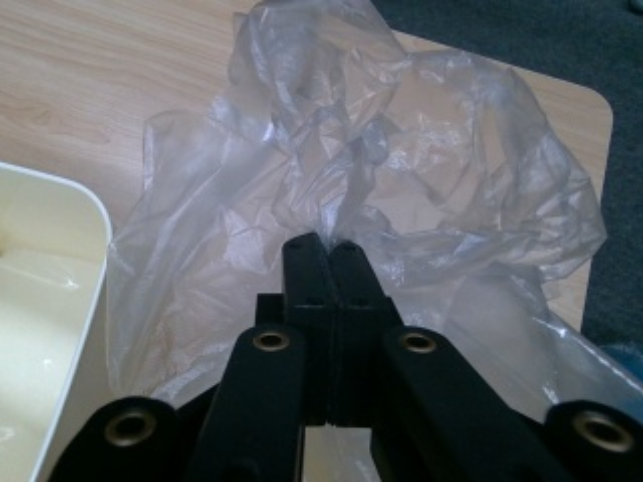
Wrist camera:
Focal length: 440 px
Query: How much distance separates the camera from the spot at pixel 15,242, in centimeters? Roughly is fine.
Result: It's 27 cm away.
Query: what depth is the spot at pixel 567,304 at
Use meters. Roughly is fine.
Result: It's about 0.32 m away.
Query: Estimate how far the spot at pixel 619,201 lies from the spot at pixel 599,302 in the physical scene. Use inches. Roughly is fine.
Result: Looks like 10 in.
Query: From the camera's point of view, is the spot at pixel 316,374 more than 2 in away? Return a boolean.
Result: True
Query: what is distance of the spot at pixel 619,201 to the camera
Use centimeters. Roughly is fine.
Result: About 110 cm.
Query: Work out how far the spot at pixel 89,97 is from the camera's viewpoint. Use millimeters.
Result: Approximately 330 mm.
